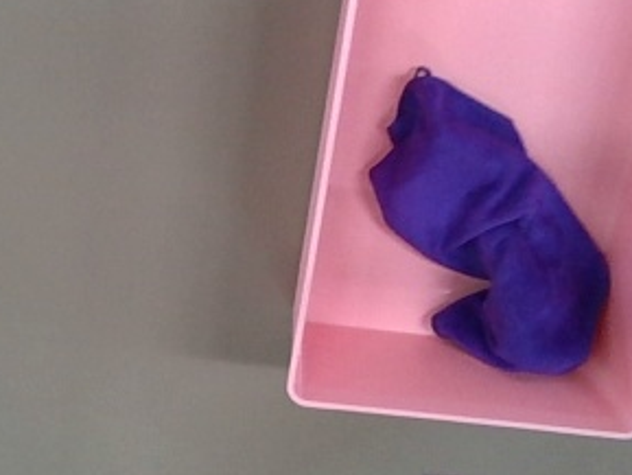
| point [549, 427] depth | 0.585 metres |
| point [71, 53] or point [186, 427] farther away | point [186, 427] |
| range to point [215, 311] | 0.641 metres |
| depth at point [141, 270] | 0.622 metres |
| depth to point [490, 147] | 0.565 metres |
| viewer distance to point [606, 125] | 0.610 metres |
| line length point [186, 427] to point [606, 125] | 0.389 metres |
